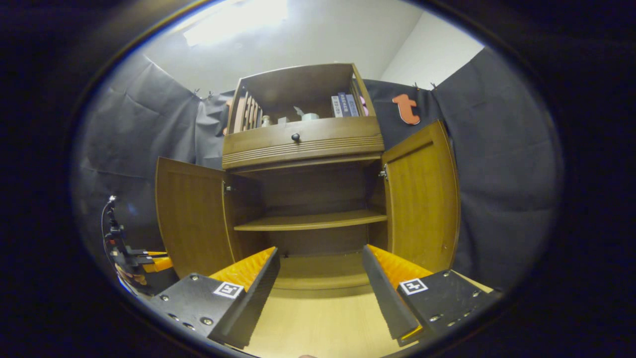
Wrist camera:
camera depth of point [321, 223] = 55 centimetres
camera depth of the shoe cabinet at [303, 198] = 96 centimetres
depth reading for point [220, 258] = 42 centimetres
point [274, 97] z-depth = 89 centimetres
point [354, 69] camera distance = 64 centimetres
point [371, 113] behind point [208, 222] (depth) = 18 centimetres
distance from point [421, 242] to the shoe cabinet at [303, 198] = 73 centimetres
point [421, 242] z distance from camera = 33 centimetres
